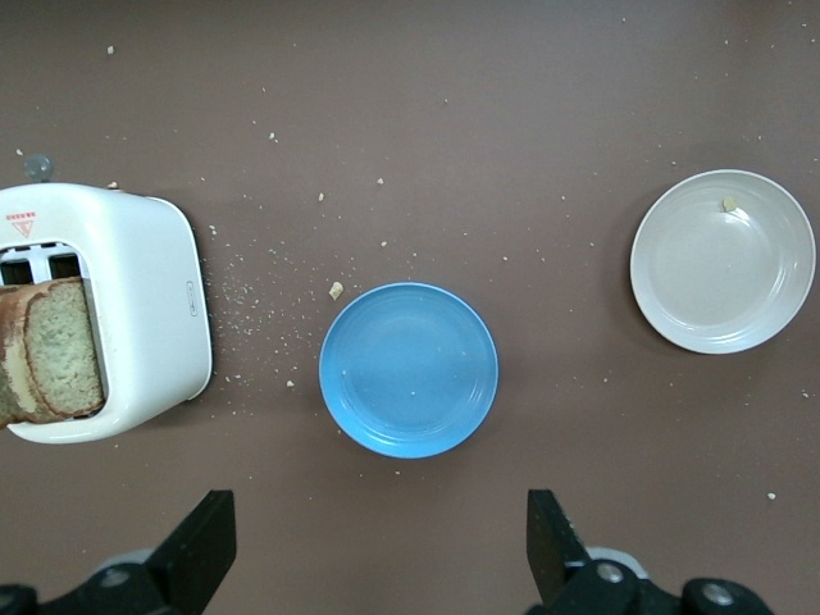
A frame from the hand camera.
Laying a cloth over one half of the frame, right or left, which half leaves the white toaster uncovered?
Right.
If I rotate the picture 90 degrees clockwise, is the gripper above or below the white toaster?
Below.
